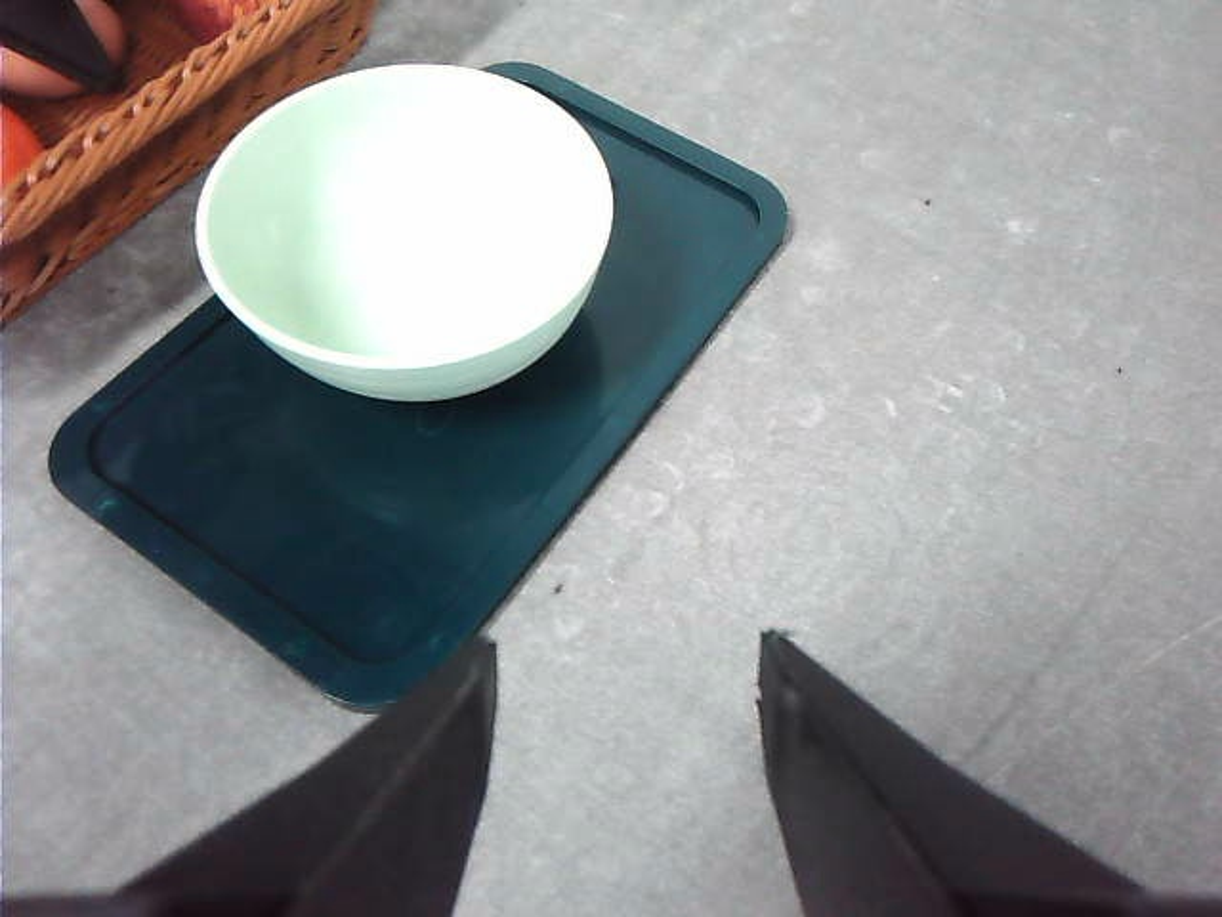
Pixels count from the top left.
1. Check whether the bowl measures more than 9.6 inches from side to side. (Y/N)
N
